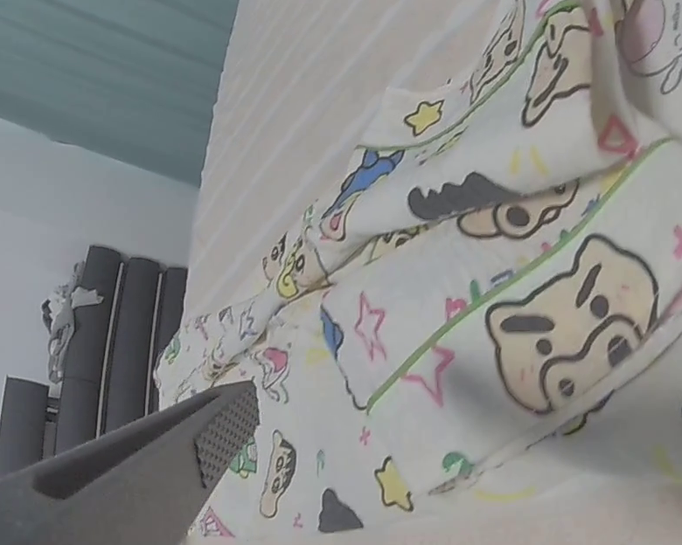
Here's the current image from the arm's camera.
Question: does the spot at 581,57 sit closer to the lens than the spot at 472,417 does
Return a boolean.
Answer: true

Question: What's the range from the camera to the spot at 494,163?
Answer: 121mm

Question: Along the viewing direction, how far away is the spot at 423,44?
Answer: 248mm

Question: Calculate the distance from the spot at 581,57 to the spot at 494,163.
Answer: 39mm

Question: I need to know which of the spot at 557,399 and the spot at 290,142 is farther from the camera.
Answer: the spot at 290,142

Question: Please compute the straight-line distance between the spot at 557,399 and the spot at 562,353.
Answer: 12mm

